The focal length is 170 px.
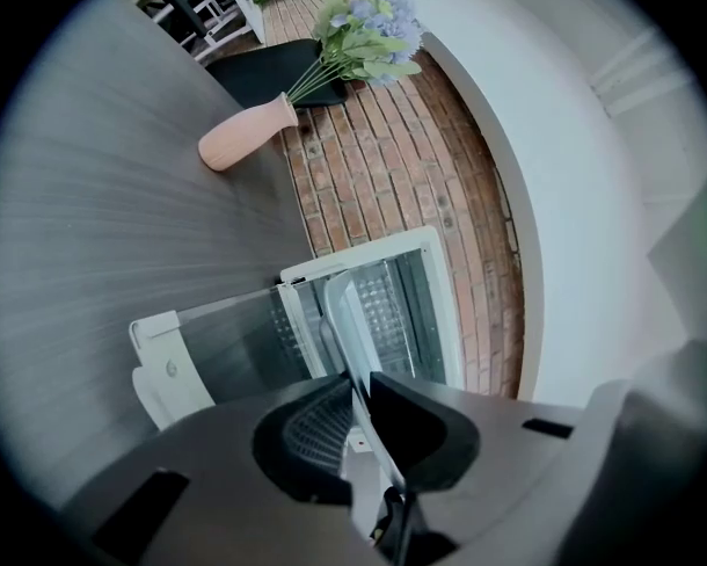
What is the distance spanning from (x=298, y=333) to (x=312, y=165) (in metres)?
0.521

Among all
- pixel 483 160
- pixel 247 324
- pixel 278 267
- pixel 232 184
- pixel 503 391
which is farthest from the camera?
pixel 503 391

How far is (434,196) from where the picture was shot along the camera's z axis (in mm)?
492

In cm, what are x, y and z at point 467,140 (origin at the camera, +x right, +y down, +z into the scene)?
(39.7, -50.4, 45.0)

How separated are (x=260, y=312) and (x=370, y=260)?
17.2 centimetres

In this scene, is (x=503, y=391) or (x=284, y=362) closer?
(x=284, y=362)

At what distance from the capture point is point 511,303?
20.29 inches

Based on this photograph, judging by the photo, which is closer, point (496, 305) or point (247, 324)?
point (247, 324)

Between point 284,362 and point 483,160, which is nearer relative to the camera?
point 284,362

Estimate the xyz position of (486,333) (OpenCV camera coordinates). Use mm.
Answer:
(488, 185, 539)

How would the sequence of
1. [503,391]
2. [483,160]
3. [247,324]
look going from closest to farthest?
[247,324] → [483,160] → [503,391]

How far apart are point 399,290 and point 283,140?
63.7cm

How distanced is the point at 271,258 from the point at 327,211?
29.1 cm

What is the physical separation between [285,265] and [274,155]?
332 mm

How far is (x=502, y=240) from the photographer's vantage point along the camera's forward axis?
490 mm

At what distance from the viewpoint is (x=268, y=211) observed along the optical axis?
31.8cm

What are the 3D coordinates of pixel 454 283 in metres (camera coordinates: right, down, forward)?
(0.331, 0.001, 0.525)

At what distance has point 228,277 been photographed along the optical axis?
0.605 ft

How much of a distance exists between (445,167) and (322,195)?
0.411m

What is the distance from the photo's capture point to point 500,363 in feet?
1.802

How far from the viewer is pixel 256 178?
294mm

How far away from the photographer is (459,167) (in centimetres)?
47.0

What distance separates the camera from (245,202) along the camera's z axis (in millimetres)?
246
